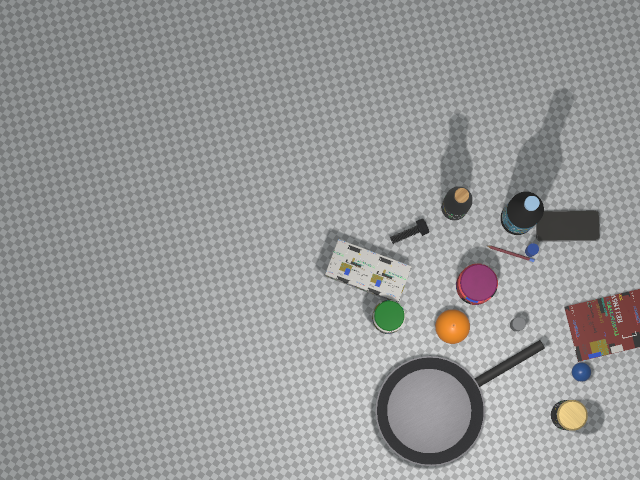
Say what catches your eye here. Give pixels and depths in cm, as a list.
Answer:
- pan (436, 407): 401.6 cm
- jar (388, 316): 393.2 cm

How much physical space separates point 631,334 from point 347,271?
0.646 m

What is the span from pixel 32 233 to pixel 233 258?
0.454 m

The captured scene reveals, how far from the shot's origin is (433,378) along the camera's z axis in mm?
4022

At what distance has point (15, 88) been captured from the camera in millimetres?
4093

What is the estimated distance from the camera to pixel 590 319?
158.48 inches

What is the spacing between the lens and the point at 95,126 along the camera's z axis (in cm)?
408.4

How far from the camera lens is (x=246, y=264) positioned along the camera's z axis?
405.2cm

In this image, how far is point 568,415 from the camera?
12.779ft

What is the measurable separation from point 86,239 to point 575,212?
1095 mm

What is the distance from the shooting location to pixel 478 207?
406.1 centimetres

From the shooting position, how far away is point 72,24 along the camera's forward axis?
4.106 metres

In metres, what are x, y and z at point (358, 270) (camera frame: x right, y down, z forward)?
(0.085, 0.067, 3.990)

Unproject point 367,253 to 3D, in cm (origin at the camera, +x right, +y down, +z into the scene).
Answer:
(10.5, 3.0, 399.3)

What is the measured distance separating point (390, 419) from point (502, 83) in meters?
0.795
